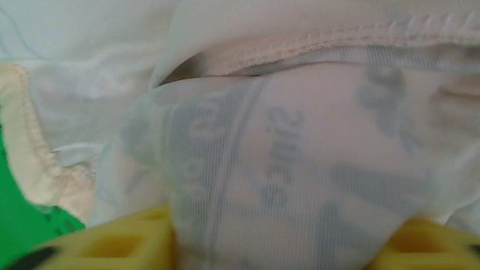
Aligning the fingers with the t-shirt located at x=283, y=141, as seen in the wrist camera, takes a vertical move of 3.3 centimeters up.
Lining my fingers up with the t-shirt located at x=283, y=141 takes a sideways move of 0.4 centimeters to the right.
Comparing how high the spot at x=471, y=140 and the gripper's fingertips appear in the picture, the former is higher.
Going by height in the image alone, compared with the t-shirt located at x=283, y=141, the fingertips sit lower.
